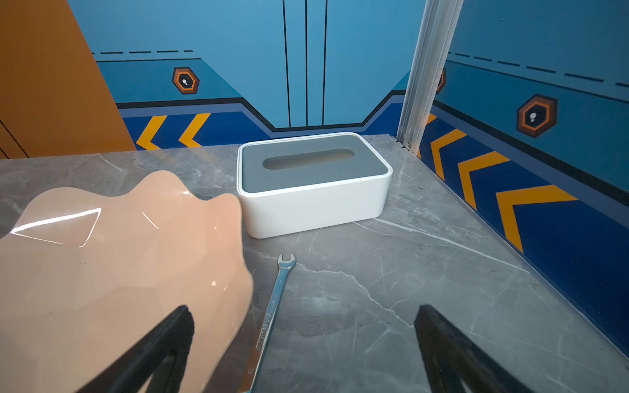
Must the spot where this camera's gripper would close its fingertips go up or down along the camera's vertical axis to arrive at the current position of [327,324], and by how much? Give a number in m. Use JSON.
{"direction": "down", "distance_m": 0.055}

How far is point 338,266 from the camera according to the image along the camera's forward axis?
229 millimetres

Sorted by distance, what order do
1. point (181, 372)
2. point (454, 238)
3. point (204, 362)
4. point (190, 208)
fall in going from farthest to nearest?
point (454, 238) > point (190, 208) > point (204, 362) > point (181, 372)

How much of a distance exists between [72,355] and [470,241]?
1.236 ft

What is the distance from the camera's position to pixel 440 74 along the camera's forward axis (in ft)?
1.364

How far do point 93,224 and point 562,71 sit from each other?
518 millimetres

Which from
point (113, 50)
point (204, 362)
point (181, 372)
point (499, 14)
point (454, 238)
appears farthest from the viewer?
point (113, 50)

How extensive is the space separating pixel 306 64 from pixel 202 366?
1.433ft

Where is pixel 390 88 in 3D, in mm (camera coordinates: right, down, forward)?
(177, -201, 465)

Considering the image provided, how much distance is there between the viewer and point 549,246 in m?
0.264

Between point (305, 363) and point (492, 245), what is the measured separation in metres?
0.234

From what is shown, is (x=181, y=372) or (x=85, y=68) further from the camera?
(x=85, y=68)

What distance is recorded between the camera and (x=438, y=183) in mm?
339

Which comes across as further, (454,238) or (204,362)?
(454,238)

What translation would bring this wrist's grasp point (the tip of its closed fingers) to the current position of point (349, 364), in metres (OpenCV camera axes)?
(0.033, 0.071, 0.069)

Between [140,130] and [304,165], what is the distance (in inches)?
15.11

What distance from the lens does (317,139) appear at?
327 mm

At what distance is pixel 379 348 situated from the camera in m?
0.172

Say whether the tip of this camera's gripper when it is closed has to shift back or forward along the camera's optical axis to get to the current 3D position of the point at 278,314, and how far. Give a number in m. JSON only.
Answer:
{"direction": "forward", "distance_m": 0.097}

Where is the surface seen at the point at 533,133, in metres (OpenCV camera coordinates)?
(0.281, -0.066, 0.274)

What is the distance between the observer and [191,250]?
0.218 metres

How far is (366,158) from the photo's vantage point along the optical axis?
281 millimetres

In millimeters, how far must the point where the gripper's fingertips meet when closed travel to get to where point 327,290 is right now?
121

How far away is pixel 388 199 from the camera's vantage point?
12.22 inches

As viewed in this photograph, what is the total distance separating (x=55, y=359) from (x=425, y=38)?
0.605 metres

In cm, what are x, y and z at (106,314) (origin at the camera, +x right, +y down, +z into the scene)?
(-17.1, 9.9, 18.8)

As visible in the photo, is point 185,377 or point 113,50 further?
point 113,50
